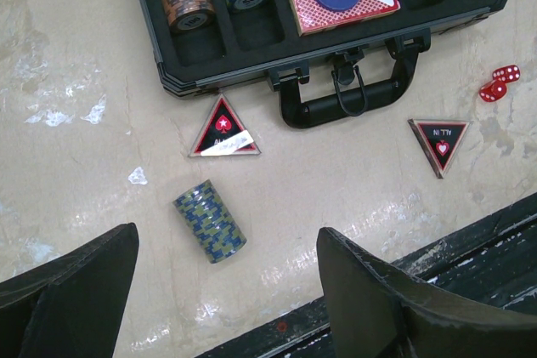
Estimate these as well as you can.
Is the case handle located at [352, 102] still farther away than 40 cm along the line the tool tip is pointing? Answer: Nope.
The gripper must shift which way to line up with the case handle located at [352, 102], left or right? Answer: Right.
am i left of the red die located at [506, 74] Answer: Yep.
